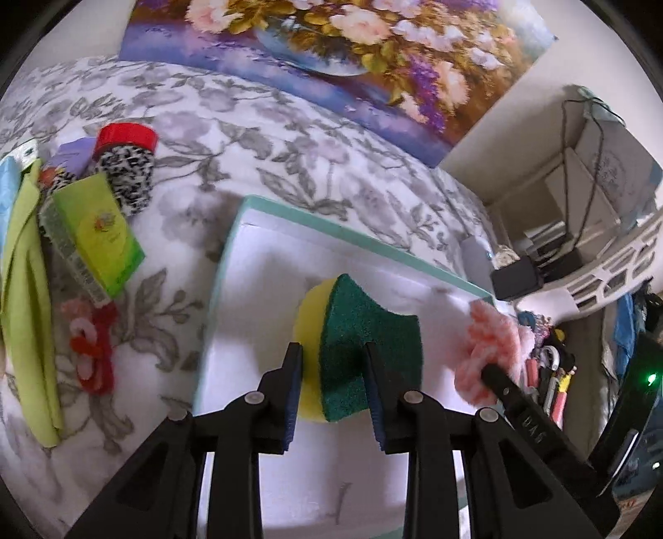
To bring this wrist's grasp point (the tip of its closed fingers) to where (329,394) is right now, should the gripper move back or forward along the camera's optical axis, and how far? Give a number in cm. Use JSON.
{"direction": "back", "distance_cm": 2.2}

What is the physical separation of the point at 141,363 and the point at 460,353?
0.933ft

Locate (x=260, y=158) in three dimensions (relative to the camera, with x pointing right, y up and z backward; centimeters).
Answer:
(-6.5, 11.8, -20.9)

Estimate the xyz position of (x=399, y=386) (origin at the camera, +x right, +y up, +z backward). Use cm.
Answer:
(2.5, -3.7, -8.6)

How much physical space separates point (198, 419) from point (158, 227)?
5.36 inches

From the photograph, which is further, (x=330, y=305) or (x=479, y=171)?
(x=479, y=171)

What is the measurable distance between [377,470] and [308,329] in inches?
5.11

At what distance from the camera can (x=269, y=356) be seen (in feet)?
0.493

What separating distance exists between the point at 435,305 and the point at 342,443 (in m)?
0.164

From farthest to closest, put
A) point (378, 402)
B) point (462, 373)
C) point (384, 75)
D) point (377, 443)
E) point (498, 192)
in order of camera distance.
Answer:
point (498, 192)
point (384, 75)
point (462, 373)
point (377, 443)
point (378, 402)

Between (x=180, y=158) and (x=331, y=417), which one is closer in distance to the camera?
(x=331, y=417)

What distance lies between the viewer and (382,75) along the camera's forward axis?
0.854 ft

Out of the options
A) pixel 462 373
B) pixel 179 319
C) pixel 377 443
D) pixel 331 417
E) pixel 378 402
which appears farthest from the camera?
pixel 462 373

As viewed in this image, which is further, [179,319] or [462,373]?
[462,373]

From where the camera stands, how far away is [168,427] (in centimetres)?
5.7

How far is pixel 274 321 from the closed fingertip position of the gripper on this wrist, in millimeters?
48

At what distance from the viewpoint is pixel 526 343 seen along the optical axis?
18.6cm

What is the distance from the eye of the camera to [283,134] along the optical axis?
0.239 meters

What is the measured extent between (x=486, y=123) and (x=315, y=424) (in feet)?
1.782

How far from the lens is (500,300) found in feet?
0.911

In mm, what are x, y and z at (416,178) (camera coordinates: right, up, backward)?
(129, 160, -343)

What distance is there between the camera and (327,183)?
0.239 m

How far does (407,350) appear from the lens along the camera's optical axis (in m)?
0.158

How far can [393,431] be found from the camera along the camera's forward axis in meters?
0.067

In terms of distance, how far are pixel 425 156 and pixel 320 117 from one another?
0.195 metres

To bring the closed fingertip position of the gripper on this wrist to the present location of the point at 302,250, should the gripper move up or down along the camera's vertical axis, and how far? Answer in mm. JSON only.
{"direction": "up", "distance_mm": 61}

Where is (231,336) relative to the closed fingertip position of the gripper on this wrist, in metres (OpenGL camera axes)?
(-0.059, 0.004, -0.012)
